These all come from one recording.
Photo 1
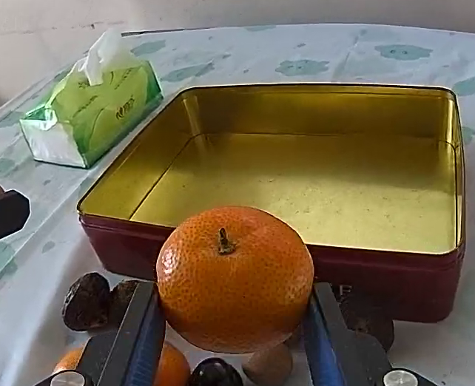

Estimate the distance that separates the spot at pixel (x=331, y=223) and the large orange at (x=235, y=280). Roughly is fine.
205 millimeters
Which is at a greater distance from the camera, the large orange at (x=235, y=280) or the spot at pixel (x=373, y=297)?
the spot at pixel (x=373, y=297)
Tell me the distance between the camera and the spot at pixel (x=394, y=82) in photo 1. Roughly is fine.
438 millimeters
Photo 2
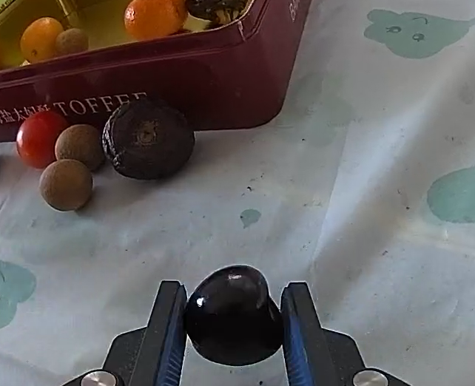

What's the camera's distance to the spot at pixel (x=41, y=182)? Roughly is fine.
194 millimeters
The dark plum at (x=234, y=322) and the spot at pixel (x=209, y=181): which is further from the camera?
the spot at pixel (x=209, y=181)
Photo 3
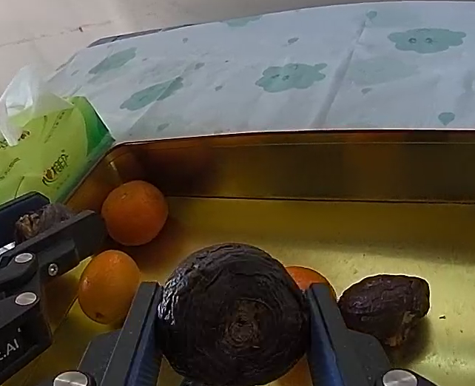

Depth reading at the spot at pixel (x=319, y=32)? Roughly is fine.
417 millimeters
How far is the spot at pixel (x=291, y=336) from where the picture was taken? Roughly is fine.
106 millimeters
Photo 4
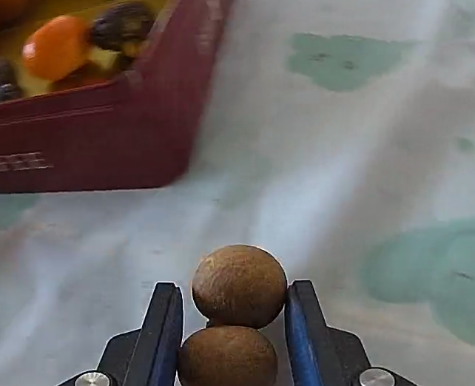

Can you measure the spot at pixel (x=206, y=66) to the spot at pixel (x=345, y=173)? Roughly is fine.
87 millimeters
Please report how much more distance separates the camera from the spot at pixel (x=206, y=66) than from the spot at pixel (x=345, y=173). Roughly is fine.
46 millimeters
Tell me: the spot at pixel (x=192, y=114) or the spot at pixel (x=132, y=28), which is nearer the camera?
the spot at pixel (x=192, y=114)
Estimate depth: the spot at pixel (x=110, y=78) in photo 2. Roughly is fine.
201 millimeters
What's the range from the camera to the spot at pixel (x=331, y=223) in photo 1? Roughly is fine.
300 millimeters
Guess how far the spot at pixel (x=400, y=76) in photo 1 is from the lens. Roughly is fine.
447 millimeters
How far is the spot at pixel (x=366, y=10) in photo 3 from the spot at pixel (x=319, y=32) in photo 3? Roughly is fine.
59 millimeters
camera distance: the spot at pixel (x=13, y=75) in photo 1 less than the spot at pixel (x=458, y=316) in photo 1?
no
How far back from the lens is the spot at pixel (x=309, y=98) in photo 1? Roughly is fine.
366 millimeters
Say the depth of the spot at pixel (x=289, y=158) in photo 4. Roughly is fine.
173 millimeters
